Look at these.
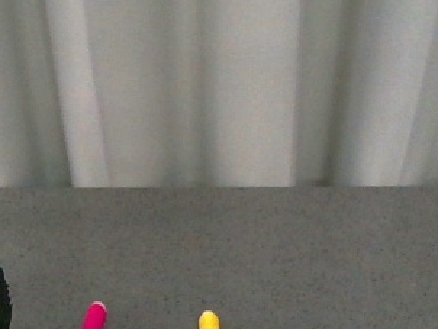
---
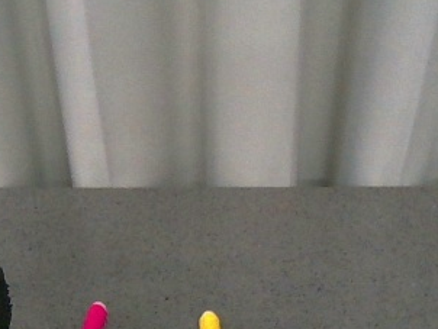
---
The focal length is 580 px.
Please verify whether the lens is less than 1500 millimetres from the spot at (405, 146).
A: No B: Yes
B: Yes
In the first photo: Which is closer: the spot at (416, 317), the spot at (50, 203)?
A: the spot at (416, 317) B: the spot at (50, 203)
A: the spot at (416, 317)
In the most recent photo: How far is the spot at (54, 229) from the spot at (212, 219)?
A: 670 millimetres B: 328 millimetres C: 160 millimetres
C: 160 millimetres
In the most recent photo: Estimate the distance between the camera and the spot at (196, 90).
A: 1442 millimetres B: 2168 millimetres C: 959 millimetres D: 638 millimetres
D: 638 millimetres
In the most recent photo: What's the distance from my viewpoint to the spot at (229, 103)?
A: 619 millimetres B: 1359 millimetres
A: 619 millimetres
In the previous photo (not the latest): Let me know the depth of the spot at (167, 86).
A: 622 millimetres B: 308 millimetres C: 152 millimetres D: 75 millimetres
A: 622 millimetres
